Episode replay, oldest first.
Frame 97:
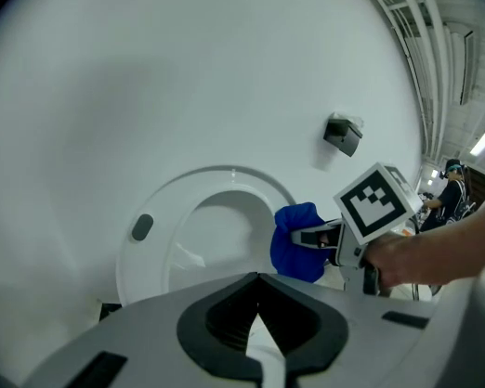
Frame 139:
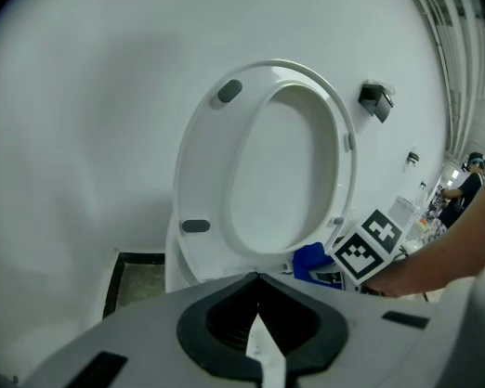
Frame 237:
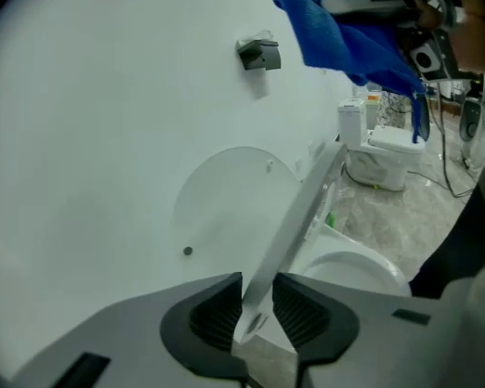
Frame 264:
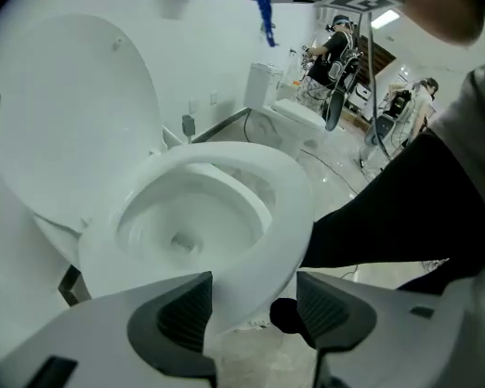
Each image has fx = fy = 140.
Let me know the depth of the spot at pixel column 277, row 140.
116.7 centimeters
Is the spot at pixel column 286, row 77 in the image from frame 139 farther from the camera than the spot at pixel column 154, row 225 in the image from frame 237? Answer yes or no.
no
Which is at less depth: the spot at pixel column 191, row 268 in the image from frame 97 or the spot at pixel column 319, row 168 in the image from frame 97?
the spot at pixel column 191, row 268 in the image from frame 97
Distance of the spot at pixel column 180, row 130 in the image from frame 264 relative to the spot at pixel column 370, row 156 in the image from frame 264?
212.7 centimeters
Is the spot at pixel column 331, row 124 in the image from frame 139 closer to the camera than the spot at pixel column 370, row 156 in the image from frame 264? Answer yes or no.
yes
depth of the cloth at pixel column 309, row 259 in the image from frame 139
25.8 centimeters
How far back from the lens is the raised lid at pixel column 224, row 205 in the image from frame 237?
25.8 centimeters
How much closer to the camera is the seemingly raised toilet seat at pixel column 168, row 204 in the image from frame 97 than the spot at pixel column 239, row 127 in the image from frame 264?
128.4 centimeters
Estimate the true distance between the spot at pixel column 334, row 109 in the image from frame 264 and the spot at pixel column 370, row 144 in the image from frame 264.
69.9 centimeters
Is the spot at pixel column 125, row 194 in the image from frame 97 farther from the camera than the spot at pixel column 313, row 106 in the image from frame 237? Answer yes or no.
no
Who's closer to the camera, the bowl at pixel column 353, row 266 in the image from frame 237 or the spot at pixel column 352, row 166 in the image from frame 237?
the bowl at pixel column 353, row 266 in the image from frame 237
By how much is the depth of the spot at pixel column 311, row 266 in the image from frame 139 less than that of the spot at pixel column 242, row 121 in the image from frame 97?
18.8 centimeters
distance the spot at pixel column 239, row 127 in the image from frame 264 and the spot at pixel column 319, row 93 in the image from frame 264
90.9 centimeters
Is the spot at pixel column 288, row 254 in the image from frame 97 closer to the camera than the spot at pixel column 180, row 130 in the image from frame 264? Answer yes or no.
yes
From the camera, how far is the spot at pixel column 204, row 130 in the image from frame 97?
41.0 centimeters
